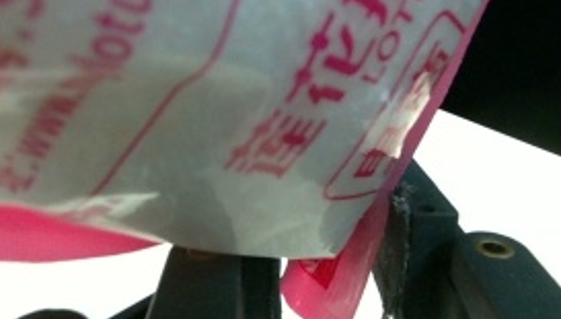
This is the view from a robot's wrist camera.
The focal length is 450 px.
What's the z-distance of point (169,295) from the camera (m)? roughly 0.063 m
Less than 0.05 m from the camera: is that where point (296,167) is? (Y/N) N
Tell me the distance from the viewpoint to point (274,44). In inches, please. roughly 2.0 in
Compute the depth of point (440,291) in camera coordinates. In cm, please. roughly 7.6 cm
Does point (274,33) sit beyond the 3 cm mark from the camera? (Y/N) Y
